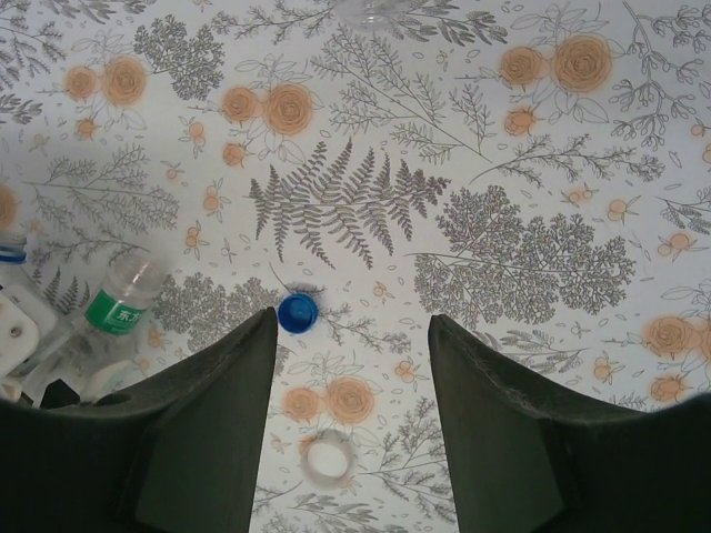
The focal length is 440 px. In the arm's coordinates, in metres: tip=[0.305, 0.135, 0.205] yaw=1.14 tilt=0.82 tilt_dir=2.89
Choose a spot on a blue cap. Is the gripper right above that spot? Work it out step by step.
Blue cap: at (297, 313)
Spot straight below the gripper: (403, 274)
Error right in the picture ≈ -0.085 m
Error up in the picture ≈ -0.033 m
Picture right, in the arm's axes = (cos(yaw), sin(yaw)) = (cos(1.14), sin(1.14)) = (0.418, 0.909)
Picture up, in the arm's axes = (-sin(yaw), cos(yaw)) = (-0.909, 0.418)
Move = error right × picture right + error up × picture up = -0.085 × (0.418, 0.909) + (-0.033) × (-0.909, 0.418) = (-0.006, -0.091) m
New position = tip + move = (0.305, 0.135) + (-0.006, -0.091) = (0.299, 0.044) m
Distance to move = √((-0.006)² + (-0.091)²) = 0.091 m
Lined up (within 0.02 m)? 0.091 ≥ 0.02, so no
